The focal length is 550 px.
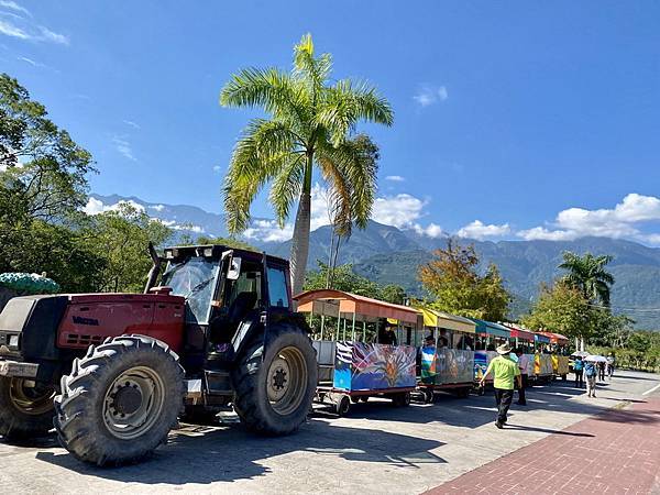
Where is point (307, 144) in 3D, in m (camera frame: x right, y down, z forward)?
(-0.61, -2.80, 15.09)

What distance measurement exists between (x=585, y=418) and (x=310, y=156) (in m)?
10.4

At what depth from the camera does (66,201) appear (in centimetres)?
2511

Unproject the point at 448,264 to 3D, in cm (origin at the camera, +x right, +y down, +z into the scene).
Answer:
(677, 98, 3178)

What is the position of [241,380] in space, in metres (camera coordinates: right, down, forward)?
(-1.24, 1.86, 7.78)

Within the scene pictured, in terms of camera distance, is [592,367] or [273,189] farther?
[592,367]

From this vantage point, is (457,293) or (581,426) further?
(457,293)

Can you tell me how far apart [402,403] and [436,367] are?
2.17 meters

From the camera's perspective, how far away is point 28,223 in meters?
21.4

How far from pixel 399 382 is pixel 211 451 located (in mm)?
7560

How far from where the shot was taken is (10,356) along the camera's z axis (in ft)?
20.2

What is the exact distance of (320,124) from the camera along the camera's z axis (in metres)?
14.7

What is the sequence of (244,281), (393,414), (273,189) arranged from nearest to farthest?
(244,281) < (393,414) < (273,189)

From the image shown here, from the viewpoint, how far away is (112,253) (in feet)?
106

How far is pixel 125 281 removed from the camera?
3180cm

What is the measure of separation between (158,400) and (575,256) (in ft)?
186

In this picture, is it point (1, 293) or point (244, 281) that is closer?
point (244, 281)

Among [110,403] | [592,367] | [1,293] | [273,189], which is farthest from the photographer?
[592,367]

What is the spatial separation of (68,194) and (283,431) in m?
20.4

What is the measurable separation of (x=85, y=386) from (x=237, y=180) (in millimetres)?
9547

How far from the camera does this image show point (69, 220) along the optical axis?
2677cm

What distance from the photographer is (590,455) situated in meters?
9.50

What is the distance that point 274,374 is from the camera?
862 cm
